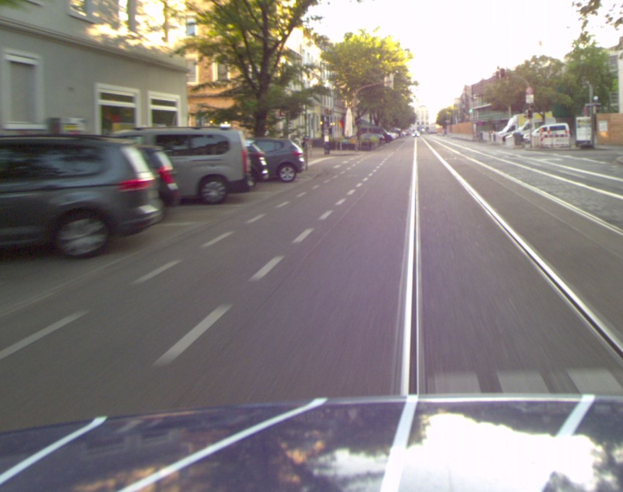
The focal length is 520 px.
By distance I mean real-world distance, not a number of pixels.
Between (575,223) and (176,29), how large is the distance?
20438mm

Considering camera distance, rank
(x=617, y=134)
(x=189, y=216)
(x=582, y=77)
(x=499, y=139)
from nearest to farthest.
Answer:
(x=189, y=216), (x=617, y=134), (x=499, y=139), (x=582, y=77)

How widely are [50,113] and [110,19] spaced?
4466 millimetres

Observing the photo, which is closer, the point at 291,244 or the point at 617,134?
the point at 291,244

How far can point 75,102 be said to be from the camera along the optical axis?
17.4 m

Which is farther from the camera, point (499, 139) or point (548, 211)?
point (499, 139)

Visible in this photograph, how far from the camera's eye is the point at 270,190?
54.1 feet

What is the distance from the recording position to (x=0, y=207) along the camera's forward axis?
24.2 feet

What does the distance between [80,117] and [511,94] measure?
153ft

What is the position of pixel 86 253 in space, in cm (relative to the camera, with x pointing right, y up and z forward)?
(-283, 0, 771)

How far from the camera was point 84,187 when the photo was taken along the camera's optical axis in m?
7.56

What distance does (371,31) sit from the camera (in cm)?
6439

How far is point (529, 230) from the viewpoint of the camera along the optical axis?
319 inches

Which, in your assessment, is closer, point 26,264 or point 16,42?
point 26,264

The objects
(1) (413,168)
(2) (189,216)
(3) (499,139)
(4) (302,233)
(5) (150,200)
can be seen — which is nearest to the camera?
(5) (150,200)

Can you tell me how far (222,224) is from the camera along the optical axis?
1110 centimetres

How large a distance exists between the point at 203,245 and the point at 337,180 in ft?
35.8

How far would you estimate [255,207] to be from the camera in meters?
13.1

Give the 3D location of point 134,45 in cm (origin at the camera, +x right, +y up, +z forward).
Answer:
(-654, 765, 2023)

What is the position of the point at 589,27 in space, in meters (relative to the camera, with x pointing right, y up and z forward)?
(14.37, 11.06, 23.21)

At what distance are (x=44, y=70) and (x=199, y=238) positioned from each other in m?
9.73

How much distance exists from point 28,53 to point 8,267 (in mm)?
9797

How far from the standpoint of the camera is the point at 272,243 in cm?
863
